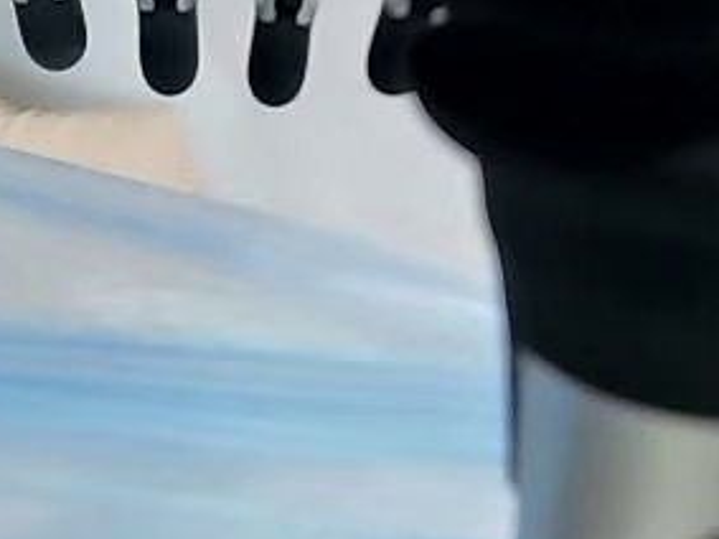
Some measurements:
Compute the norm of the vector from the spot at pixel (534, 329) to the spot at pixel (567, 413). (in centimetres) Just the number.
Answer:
0.9
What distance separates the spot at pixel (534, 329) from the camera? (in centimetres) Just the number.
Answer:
7.6
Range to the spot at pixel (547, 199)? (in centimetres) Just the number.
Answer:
6.5
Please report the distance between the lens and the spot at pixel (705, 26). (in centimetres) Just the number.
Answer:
5.6
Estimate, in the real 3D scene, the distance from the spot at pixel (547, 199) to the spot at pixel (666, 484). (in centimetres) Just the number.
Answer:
3.1
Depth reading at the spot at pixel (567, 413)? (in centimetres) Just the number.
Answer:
7.9
